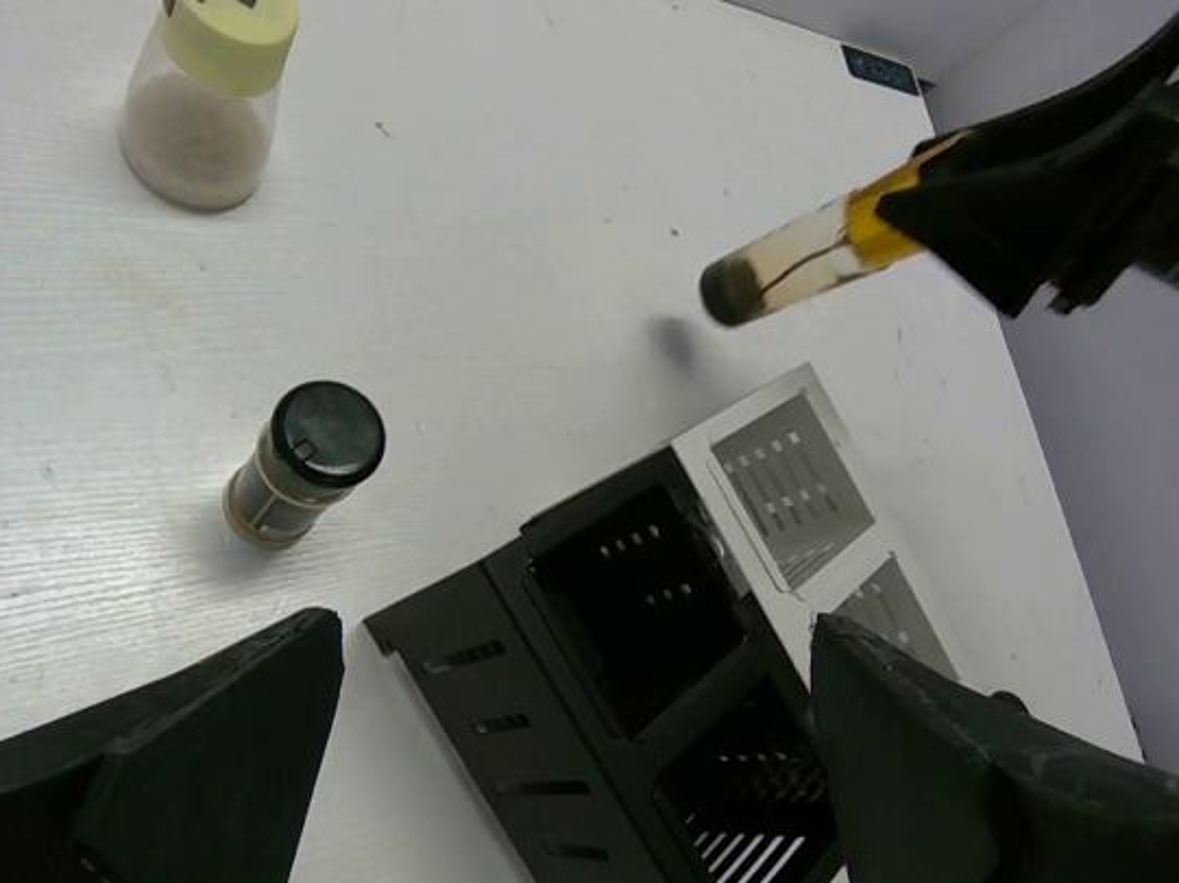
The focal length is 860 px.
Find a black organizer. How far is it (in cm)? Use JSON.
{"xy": [635, 652], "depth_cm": 41.0}
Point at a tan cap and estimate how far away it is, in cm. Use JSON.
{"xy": [229, 44], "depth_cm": 32.4}
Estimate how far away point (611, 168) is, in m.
0.568
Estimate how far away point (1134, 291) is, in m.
0.765
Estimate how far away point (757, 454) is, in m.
0.393
